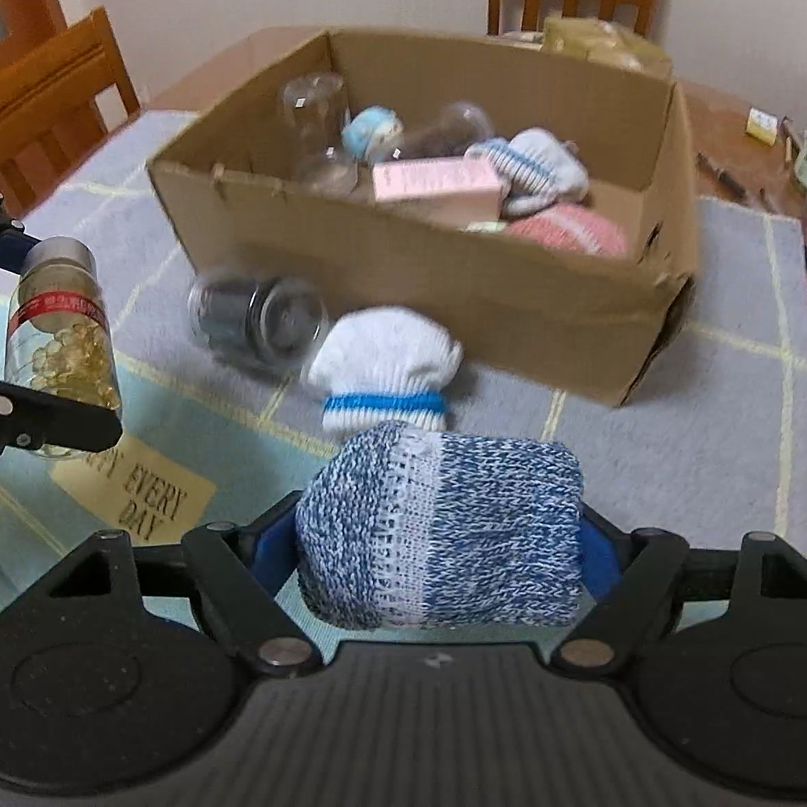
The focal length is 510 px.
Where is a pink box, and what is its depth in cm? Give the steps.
Pixel: (449, 191)
Edge pixels: (374, 192), (503, 192)
Span in the image = 503 - 374 = 129 px
Physical span ≈ 8.0 cm
Distance from the camera = focal length * physical span / span in the image = 510 * 8.0 / 129 = 31.6 cm
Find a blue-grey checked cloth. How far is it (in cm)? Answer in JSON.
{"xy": [716, 448], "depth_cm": 25.4}
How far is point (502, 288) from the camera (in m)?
0.220
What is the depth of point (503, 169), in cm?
33.0
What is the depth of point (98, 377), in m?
0.145
